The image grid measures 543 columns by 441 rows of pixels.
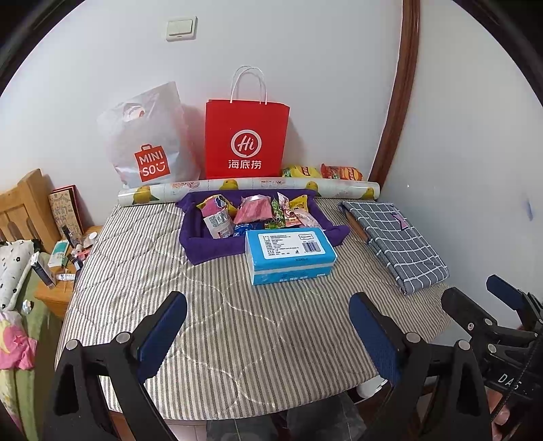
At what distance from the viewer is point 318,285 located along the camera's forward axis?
15.01 inches

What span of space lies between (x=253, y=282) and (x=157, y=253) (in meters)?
0.21

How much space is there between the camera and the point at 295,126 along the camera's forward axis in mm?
642

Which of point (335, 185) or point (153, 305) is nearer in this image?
point (153, 305)

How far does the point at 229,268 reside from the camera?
39.1 centimetres

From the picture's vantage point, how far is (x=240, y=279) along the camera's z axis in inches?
14.76

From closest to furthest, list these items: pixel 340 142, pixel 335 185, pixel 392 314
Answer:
pixel 392 314, pixel 335 185, pixel 340 142

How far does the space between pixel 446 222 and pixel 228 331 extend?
0.72 metres

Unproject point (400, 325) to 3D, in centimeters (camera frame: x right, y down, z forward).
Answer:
(25.9, 17.6, 31.6)

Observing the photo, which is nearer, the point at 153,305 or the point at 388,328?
the point at 388,328

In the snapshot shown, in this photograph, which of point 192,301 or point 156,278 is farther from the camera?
point 156,278

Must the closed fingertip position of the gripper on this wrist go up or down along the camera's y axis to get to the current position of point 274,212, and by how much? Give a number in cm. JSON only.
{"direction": "up", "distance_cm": 8.5}

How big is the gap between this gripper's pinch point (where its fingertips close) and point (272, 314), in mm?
215

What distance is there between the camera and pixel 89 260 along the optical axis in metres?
0.34

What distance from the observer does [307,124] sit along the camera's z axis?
2.113 ft

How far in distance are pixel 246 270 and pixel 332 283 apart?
0.554ft

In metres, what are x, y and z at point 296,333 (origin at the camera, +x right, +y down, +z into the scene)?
(0.045, 0.155, 0.301)

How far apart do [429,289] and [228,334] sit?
1.549ft

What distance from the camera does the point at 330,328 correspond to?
12.24 inches

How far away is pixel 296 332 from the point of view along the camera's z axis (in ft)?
0.99

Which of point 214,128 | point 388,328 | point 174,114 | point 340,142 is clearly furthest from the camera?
point 340,142

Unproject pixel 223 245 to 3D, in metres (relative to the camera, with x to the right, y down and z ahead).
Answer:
(-0.086, 0.021, 0.398)

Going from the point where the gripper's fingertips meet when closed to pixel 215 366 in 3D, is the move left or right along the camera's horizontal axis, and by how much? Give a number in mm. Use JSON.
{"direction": "left", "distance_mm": 72}

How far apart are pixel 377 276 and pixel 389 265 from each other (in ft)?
0.15

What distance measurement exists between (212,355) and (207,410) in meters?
0.09

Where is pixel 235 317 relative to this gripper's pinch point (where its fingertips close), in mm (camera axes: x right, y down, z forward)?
(-50, 96, 180)

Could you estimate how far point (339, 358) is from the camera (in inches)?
10.58
